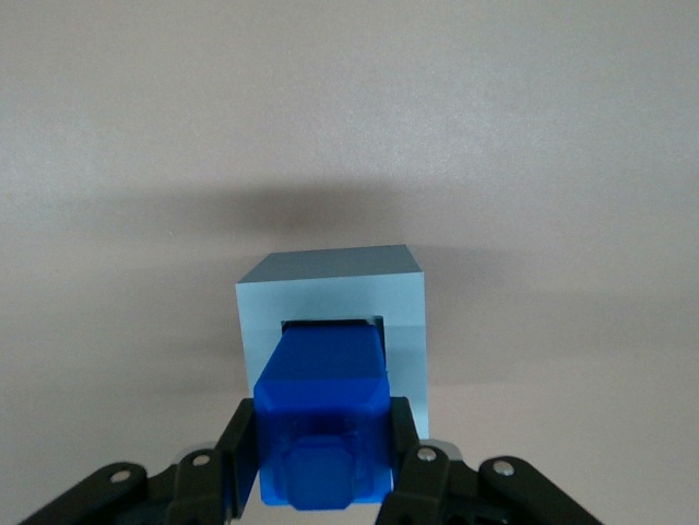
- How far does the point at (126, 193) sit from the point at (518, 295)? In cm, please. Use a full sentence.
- Taking depth into account, the point at (518, 295) and the point at (126, 193) are 26.5 cm apart.
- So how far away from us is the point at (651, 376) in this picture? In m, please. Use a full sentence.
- The point at (651, 376) has a depth from the camera of 0.292 m.
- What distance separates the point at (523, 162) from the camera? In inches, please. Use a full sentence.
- Looking through the camera, the point at (523, 162) is about 10.3 in away.
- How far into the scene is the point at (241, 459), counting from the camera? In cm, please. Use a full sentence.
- The camera sees the point at (241, 459) at a depth of 11.8 cm.
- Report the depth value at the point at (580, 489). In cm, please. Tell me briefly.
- The point at (580, 489) sits 31.2 cm from the camera.
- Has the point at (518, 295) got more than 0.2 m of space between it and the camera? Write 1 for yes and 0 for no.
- 1
